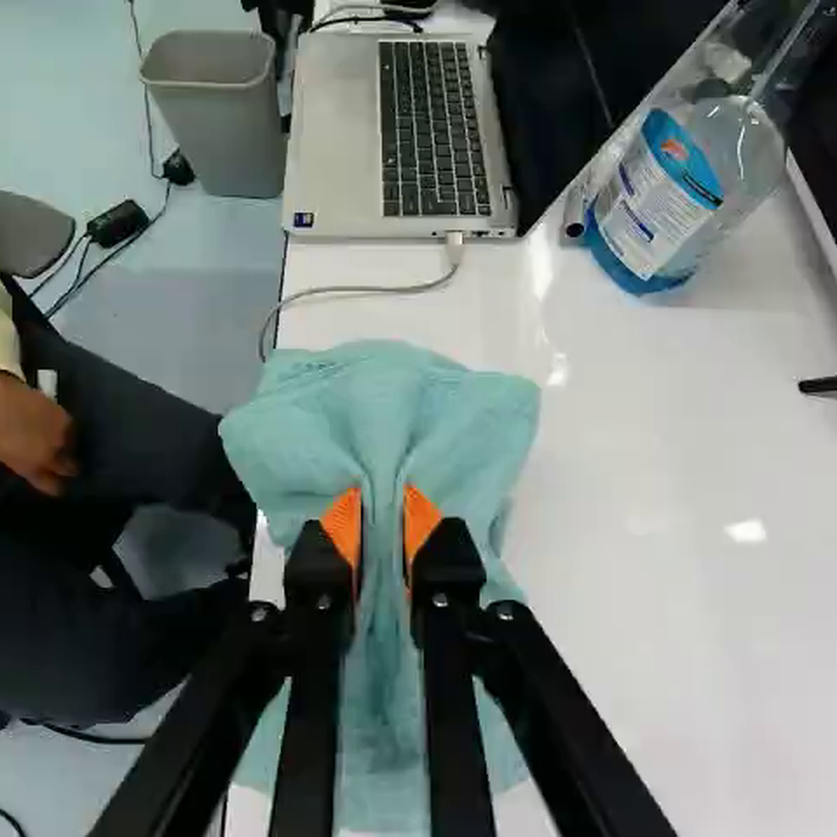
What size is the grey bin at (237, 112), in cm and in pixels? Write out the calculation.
Actual size ~ 33.0 cm
Opposite edges: (166, 120), (278, 108)
Size in the image = sqrt((278 - 166)**2 + (120 - 108)**2) = 113 px
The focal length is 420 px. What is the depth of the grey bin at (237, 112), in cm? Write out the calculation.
Depth = focal length * actual size / size in the image = 420 * 33.0 / 113 = 122.7 cm
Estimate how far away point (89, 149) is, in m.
1.548
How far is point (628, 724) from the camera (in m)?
0.257
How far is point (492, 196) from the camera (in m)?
0.401
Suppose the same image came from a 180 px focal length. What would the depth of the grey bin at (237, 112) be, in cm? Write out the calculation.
Depth = focal length * actual size / size in the image = 180 * 33.0 / 113 = 52.6 cm
